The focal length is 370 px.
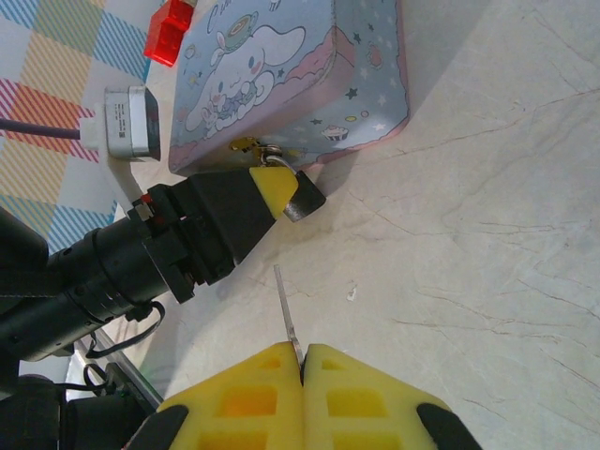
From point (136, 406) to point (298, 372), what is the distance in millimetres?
409

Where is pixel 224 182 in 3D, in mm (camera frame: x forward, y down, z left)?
(214, -26, 41)

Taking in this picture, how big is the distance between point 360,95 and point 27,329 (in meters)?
0.23

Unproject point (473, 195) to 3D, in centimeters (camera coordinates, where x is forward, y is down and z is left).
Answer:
(18.8, -1.6, -9.1)

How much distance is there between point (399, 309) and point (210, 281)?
11.1 cm

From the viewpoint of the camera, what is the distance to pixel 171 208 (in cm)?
21.0

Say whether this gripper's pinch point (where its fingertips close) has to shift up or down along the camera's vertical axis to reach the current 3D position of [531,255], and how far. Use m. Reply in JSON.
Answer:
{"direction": "up", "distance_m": 0.022}

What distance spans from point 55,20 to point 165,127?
11.62 inches

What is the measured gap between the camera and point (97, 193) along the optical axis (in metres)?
0.66

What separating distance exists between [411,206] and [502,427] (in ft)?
0.38

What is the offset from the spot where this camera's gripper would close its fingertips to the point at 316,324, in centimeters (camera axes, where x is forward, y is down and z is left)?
(15.7, 3.2, -1.3)

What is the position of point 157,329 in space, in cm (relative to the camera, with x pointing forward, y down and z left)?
(42.2, 11.9, 15.9)

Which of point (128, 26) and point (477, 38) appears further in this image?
point (128, 26)

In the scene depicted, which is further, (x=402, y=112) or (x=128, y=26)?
(x=128, y=26)

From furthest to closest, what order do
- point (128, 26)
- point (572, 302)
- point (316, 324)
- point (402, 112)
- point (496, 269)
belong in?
point (128, 26) → point (316, 324) → point (402, 112) → point (496, 269) → point (572, 302)

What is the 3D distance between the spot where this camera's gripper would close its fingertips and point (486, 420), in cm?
12.3

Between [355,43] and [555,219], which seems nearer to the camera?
[555,219]

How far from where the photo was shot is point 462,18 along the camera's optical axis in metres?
0.21

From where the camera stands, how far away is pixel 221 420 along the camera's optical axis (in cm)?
6.0

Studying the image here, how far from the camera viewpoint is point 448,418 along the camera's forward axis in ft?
0.20

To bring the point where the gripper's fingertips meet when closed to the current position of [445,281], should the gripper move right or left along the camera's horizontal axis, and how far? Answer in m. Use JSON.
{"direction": "right", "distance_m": 0.076}

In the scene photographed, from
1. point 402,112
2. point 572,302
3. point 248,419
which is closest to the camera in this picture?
point 248,419

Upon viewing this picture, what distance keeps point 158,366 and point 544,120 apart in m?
0.41

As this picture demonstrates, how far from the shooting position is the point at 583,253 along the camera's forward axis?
0.15 m

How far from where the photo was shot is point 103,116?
0.699 feet

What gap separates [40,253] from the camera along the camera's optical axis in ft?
0.66

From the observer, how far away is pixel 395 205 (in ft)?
0.73
